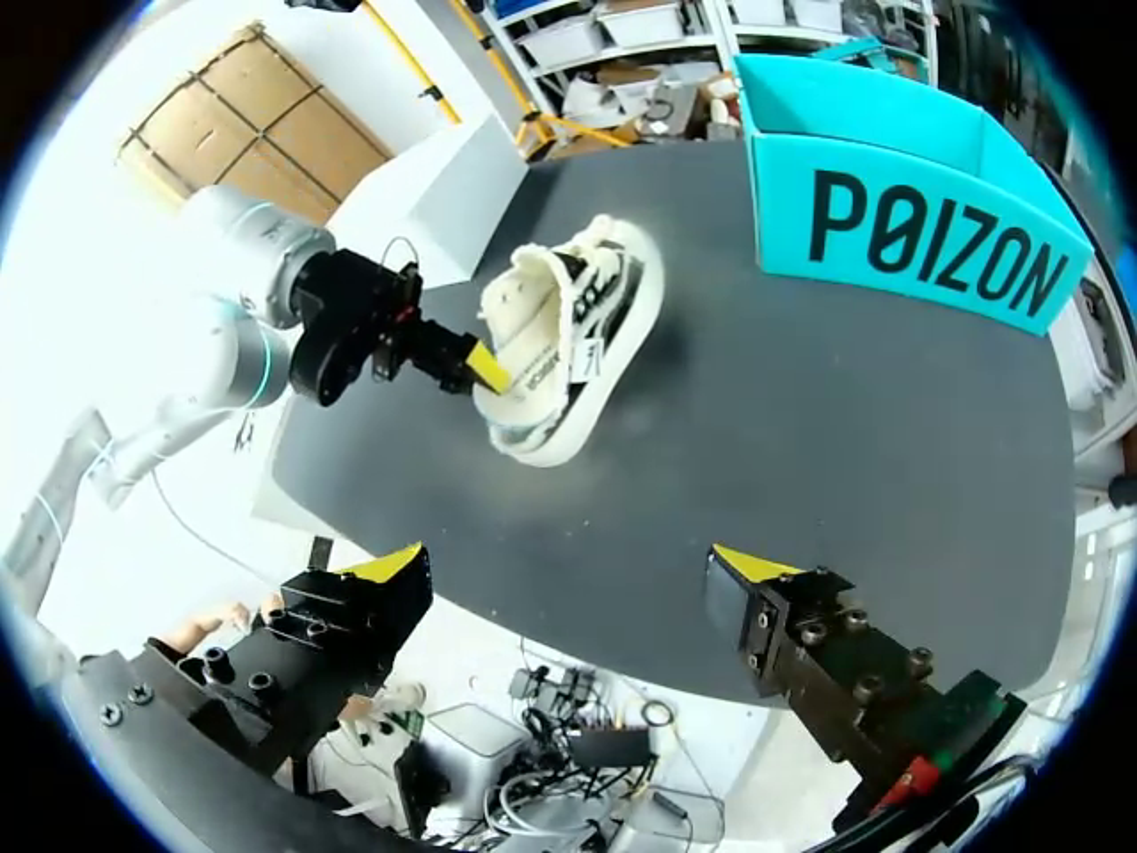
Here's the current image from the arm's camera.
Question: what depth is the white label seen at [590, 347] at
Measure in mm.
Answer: 292 mm.

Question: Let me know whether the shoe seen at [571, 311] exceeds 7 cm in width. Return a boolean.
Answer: True

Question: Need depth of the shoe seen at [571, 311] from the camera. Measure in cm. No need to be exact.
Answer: 26 cm.

